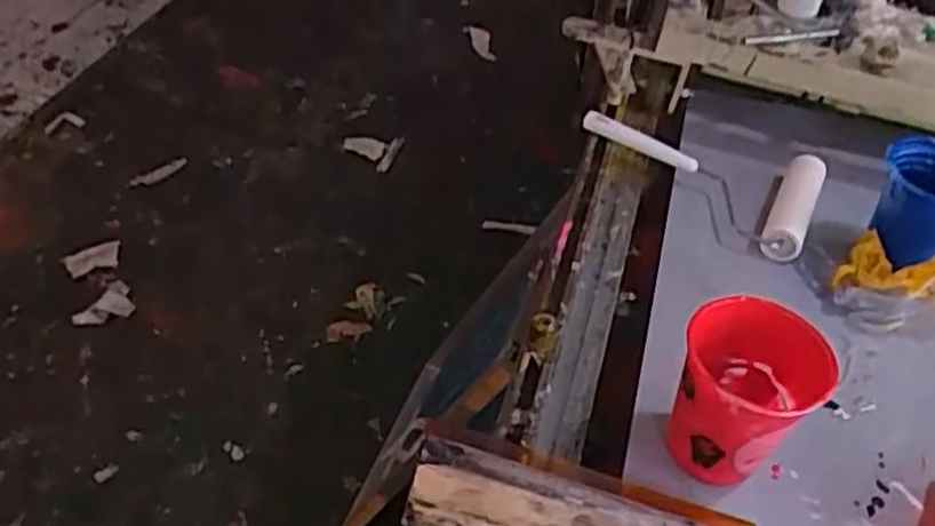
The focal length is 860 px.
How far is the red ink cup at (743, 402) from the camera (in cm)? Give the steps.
Opposite edges: (740, 294), (740, 482)
Actual size ≈ 15.6 cm
Apparent size = 482 − 294 = 188 px
Distance = focal length × actual size / apparent size = 860 × 15.6 / 188 = 71.4 cm
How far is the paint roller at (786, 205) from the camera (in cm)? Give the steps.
Opposite edges: (582, 127), (825, 176)
Actual size ≈ 28.7 cm
Apparent size = √((825 − 582)² + (176 − 127)²) = 248 px
Distance = focal length × actual size / apparent size = 860 × 28.7 / 248 = 99.5 cm
